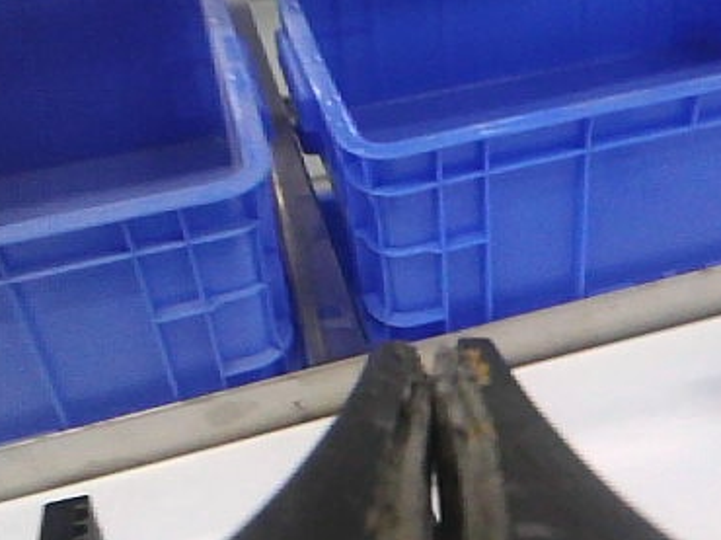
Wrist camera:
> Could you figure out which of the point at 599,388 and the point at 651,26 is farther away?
The point at 651,26.
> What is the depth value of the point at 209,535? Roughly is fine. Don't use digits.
Fifty-four centimetres.
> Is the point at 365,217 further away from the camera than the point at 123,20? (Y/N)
N.
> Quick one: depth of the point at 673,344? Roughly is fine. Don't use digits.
Sixty-two centimetres.
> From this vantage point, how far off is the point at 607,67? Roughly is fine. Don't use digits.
Eighty-two centimetres.
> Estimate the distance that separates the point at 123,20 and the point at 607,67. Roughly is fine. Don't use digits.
Forty-one centimetres.
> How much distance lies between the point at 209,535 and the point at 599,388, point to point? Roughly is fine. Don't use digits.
Twenty-four centimetres.
